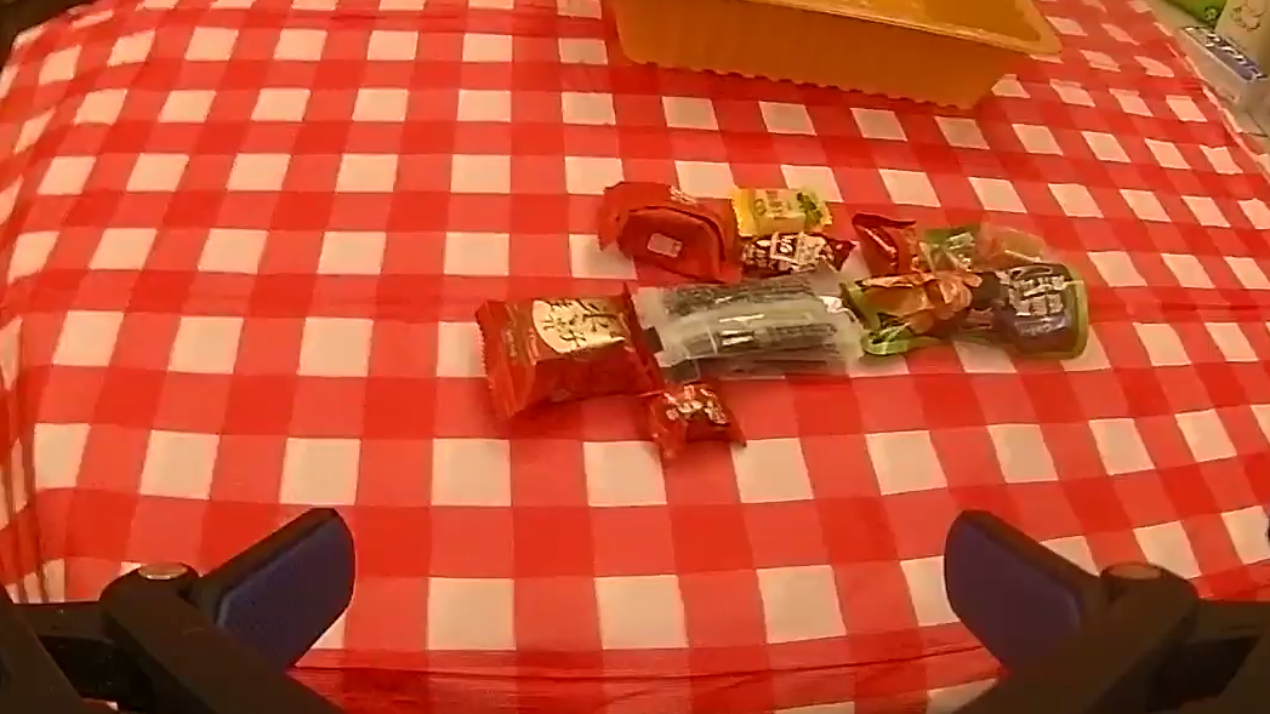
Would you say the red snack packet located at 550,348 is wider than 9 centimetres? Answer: no
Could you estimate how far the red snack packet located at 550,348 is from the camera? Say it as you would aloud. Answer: thirty-two centimetres
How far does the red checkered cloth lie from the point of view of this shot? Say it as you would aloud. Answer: forty centimetres
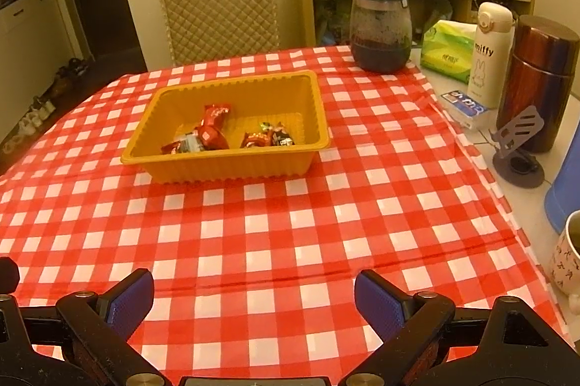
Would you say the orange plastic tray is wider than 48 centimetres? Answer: no
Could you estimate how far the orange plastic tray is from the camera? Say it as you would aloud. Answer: sixty-one centimetres
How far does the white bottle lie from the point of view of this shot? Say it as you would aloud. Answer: forty-eight centimetres
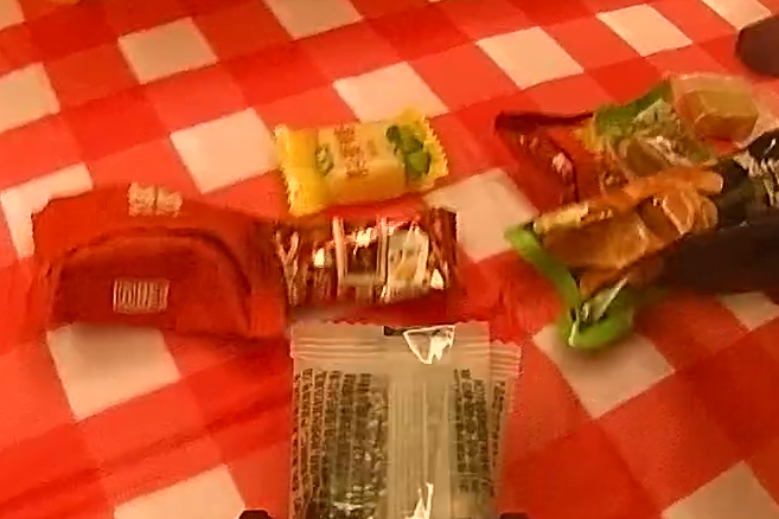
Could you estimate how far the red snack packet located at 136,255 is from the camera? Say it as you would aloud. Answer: twenty centimetres
